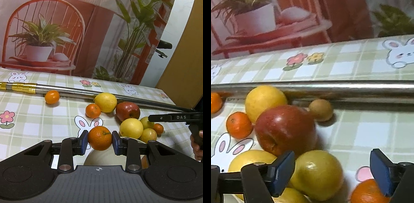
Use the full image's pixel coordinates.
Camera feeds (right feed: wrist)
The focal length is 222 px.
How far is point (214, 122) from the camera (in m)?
0.335
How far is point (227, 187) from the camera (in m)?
0.084
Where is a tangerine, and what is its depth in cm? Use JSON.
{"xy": [367, 196], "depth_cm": 15.4}
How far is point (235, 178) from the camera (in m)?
0.088
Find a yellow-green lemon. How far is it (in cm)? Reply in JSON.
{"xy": [317, 174], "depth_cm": 17.0}
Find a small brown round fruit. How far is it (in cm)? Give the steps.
Pixel: (320, 110)
Endpoints: (314, 99), (328, 120)
Size in the image = √((328 - 314)² + (120 - 99)²) = 25 px
Actual size ≈ 2.9 cm
Distance = focal length × actual size / size in the image = 222 × 2.9 / 25 = 25.8 cm
